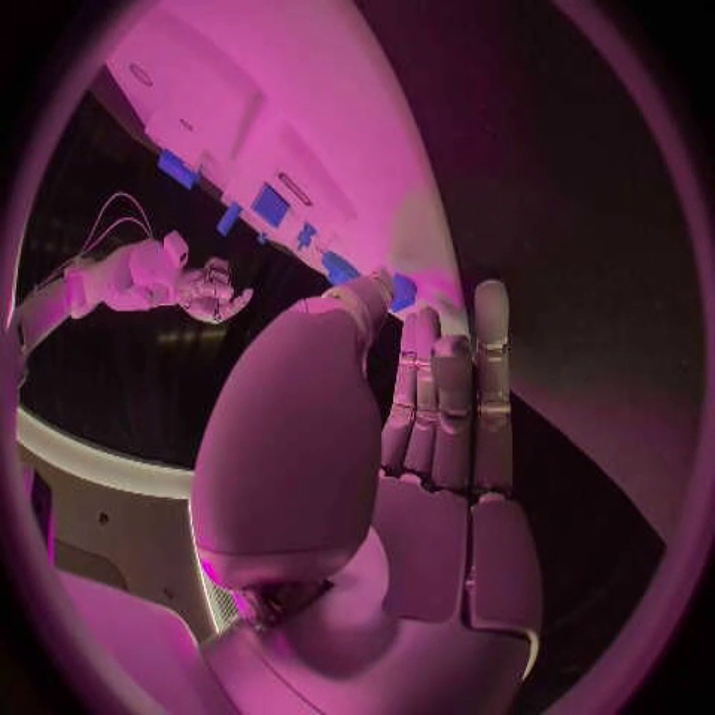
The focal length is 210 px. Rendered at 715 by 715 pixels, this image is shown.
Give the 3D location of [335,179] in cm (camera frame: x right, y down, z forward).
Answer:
(-1.2, -7.2, 8.6)

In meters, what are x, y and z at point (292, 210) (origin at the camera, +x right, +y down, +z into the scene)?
(-0.050, -0.090, 0.133)

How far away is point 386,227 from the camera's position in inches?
3.98

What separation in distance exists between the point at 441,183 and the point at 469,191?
0.035 feet

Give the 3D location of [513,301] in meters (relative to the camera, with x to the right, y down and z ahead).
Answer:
(0.076, -0.023, 0.081)

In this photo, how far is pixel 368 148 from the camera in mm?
59

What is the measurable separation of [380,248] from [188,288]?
0.379 m

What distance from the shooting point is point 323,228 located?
15.5cm

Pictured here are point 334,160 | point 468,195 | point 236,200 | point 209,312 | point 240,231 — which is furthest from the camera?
point 240,231

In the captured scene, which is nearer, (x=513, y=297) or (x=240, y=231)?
(x=513, y=297)

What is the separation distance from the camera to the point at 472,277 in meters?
0.092

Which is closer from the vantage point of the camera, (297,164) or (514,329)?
(297,164)

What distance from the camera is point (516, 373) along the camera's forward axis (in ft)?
0.443

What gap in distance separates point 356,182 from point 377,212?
0.058ft

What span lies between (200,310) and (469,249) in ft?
1.442

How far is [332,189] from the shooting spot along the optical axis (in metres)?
0.090

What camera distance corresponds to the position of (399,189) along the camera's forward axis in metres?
0.071

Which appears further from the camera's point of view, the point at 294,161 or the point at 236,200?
the point at 236,200

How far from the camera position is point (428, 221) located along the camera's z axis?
0.078 m

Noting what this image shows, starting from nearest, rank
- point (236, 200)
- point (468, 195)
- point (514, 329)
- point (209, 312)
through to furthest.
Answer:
point (468, 195) < point (514, 329) < point (236, 200) < point (209, 312)

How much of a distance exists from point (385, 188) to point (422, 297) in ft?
0.293

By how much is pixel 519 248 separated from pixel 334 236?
13.3 cm

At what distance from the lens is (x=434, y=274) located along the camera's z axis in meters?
0.114
